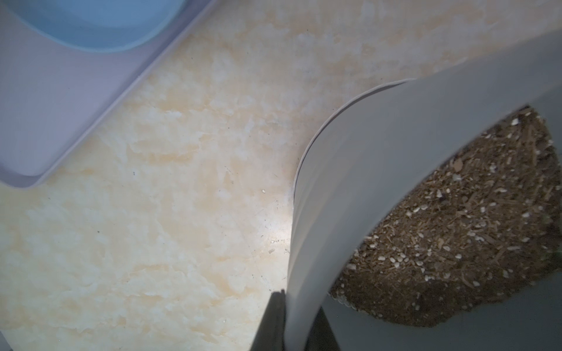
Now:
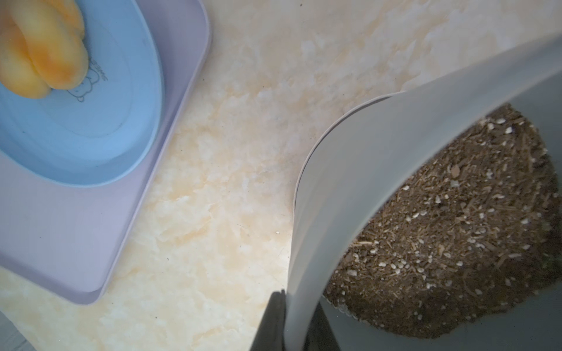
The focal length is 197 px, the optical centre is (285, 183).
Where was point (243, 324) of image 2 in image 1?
[193, 269]
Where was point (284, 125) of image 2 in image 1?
[312, 82]
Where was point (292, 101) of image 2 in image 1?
[330, 61]
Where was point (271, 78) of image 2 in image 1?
[319, 24]
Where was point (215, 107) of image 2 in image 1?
[247, 27]
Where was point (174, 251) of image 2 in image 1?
[144, 167]
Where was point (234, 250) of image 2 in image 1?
[211, 191]
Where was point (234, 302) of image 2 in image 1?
[191, 244]
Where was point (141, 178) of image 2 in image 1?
[133, 69]
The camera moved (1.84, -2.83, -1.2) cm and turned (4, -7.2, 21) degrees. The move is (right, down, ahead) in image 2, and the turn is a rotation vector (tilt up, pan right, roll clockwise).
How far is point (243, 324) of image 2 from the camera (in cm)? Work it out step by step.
In image 1: (193, 269)
Lens distortion: small, but non-square pixels can throw off triangulation
Depth by eye ≈ 27.7 cm
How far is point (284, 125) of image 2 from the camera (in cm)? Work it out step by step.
In image 1: (312, 82)
Lens distortion: small, but non-square pixels can throw off triangulation
Depth by eye ≈ 20.2 cm
